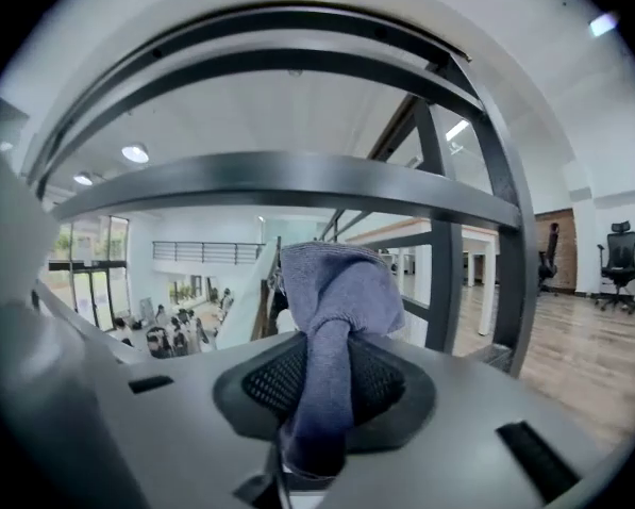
From the viewpoint of this photo, the spot at <248, 133> is 11.5 ft away.
From the viewpoint of this photo, the spot at <204, 237> is 20.3 ft away.
The spot at <247, 273> has a depth from the camera of 20.1 ft.
In this photo, of the spot at <281, 111> and the spot at <340, 143>, the more distant one is the spot at <340, 143>.
The spot at <284, 114> lies at roughly 9.6 ft from the camera.
The distance between the lens and the spot at <210, 120> is 9.2 ft.
